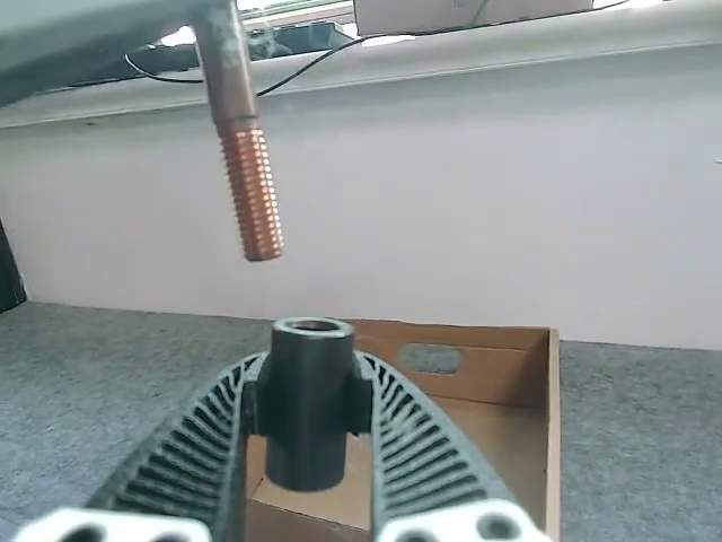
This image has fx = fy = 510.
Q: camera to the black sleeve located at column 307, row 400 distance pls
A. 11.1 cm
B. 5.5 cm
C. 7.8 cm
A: A
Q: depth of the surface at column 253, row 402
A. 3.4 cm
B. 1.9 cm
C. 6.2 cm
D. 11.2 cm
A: D
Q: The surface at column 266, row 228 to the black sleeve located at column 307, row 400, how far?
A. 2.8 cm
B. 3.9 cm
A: B
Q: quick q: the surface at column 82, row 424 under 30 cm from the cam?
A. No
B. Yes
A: A
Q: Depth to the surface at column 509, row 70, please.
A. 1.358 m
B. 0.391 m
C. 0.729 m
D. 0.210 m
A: B
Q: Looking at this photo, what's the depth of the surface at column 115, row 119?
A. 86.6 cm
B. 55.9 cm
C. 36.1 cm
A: B
